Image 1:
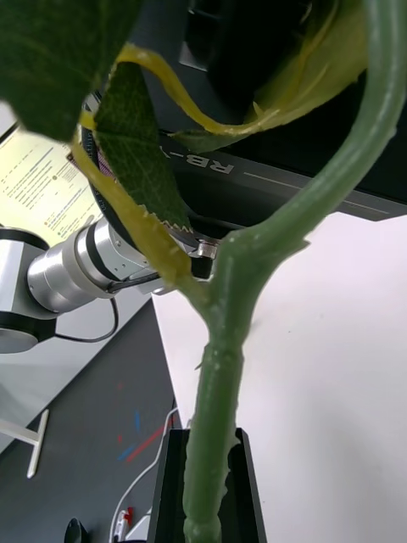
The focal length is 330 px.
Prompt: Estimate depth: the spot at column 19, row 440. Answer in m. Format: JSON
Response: {"value_m": 2.89}

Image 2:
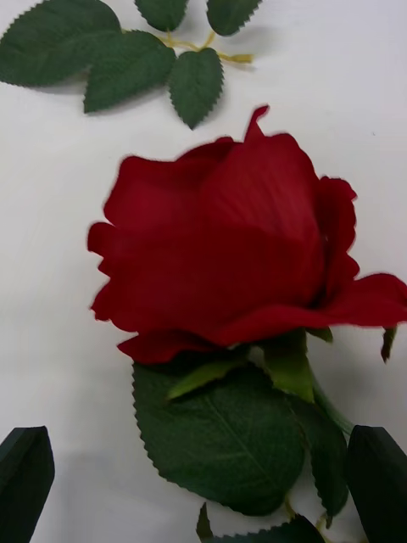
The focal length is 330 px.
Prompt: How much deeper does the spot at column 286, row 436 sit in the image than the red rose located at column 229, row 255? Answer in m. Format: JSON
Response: {"value_m": 0.02}

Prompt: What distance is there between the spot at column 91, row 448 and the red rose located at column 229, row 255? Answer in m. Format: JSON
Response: {"value_m": 0.09}

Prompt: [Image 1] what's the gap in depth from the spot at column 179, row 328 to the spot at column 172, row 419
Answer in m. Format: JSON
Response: {"value_m": 1.00}

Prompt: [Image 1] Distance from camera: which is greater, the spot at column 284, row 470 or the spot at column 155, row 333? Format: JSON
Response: {"value": "spot at column 155, row 333"}

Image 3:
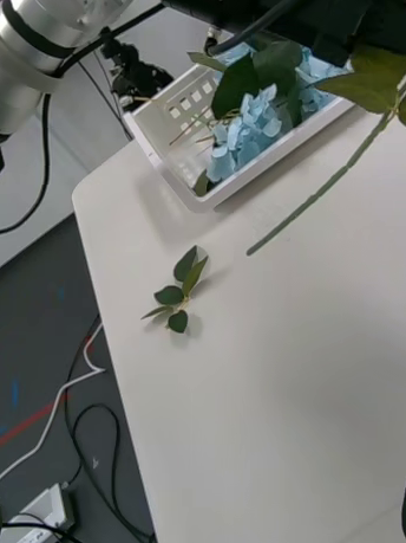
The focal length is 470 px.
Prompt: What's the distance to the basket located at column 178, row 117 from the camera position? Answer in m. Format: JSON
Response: {"value_m": 0.88}

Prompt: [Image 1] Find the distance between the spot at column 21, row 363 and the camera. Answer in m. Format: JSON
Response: {"value_m": 2.65}

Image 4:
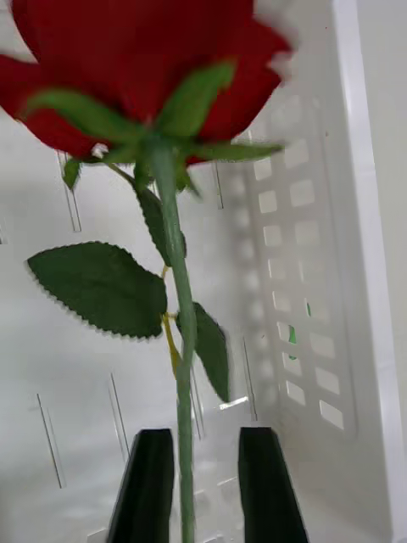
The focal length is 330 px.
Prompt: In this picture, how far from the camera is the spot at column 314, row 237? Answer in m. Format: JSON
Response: {"value_m": 0.21}

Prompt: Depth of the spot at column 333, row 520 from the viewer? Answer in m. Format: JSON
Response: {"value_m": 0.22}

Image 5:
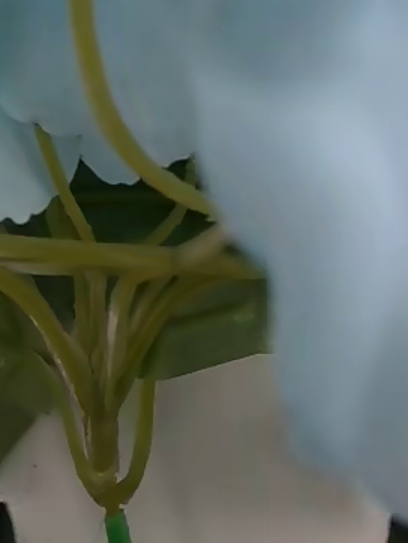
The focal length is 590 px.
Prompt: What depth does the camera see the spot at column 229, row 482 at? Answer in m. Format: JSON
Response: {"value_m": 0.12}

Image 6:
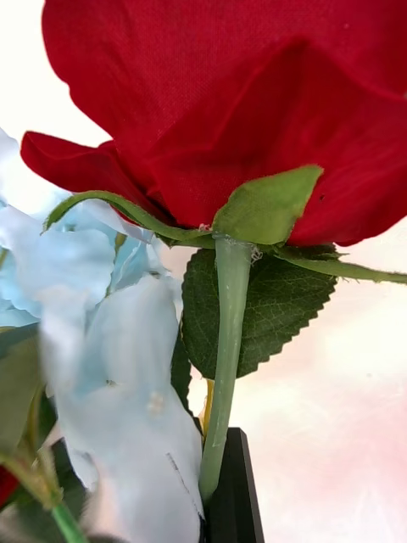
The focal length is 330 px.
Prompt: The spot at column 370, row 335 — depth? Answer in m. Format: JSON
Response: {"value_m": 0.17}

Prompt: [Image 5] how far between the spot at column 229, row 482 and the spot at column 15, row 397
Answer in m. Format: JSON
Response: {"value_m": 0.05}

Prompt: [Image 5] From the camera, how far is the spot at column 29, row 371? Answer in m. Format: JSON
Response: {"value_m": 0.12}

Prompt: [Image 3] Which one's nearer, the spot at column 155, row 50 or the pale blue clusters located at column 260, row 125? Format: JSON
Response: {"value": "pale blue clusters located at column 260, row 125"}

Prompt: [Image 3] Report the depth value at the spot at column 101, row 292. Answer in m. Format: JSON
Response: {"value_m": 0.75}

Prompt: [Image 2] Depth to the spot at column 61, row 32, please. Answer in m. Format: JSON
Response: {"value_m": 0.17}

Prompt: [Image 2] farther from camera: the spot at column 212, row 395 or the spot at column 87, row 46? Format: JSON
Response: {"value": "spot at column 87, row 46"}

